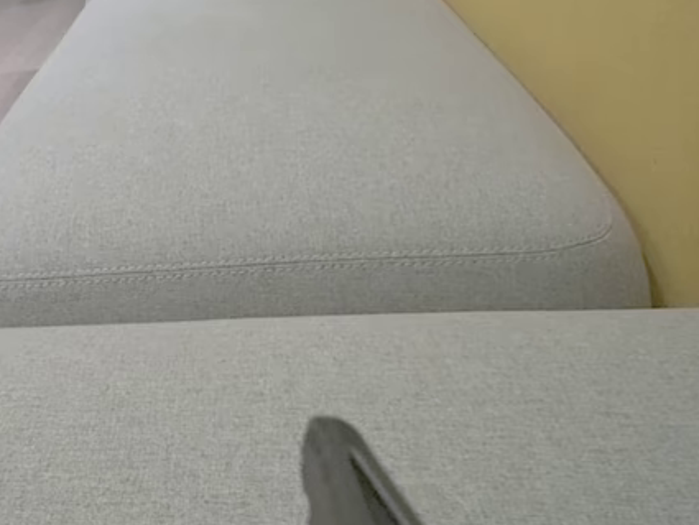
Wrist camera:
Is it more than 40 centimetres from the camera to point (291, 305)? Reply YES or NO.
YES.
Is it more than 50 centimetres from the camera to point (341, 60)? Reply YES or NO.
YES.
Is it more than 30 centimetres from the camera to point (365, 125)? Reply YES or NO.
YES.
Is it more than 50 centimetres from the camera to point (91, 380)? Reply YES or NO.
NO.
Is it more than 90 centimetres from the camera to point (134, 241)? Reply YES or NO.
NO.
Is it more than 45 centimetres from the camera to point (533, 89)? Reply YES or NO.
YES.
